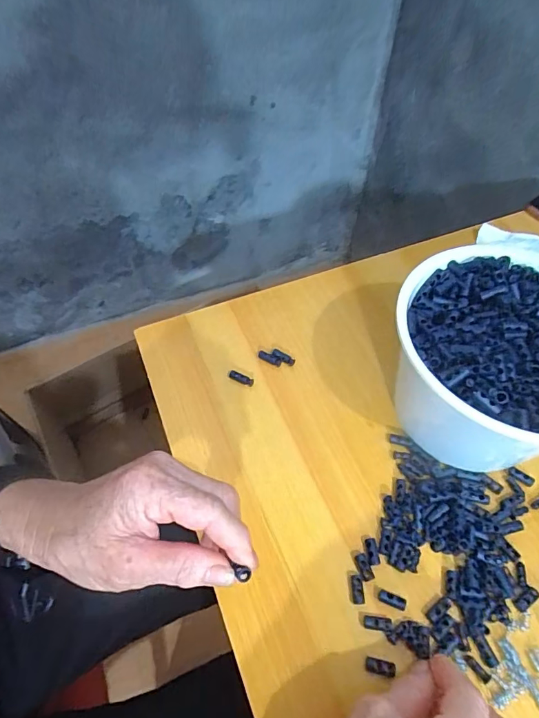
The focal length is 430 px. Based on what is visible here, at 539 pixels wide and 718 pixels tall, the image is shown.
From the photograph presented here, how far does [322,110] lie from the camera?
89.5 cm

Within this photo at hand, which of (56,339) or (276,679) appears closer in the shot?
(276,679)

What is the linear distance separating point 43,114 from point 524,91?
2.479ft

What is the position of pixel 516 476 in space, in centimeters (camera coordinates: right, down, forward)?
(20.0, 9.5, 35.1)

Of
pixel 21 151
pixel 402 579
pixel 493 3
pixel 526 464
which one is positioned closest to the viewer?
pixel 402 579

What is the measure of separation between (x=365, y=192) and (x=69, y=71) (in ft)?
2.180

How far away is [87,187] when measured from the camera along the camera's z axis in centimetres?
82.6

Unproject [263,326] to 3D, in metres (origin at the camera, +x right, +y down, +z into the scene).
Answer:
(-0.006, -0.033, 0.445)

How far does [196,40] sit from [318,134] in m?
0.293

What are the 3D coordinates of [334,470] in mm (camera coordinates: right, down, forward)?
(54, 93, 361)

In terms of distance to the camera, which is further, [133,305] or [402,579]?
[133,305]

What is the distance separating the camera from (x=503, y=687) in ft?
0.899

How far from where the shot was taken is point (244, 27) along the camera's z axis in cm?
76.4

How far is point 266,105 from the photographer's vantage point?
819 millimetres

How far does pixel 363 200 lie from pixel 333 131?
0.662ft

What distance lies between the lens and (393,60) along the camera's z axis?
0.838m

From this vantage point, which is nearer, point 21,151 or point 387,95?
point 21,151

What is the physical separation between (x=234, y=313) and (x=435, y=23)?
25.65 inches

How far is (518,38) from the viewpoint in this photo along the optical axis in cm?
60.8

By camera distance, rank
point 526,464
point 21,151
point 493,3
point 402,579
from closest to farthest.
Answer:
point 402,579 → point 526,464 → point 493,3 → point 21,151

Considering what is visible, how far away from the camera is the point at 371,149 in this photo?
38.02 inches

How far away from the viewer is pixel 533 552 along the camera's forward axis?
0.321 m

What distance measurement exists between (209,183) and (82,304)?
41.2 centimetres
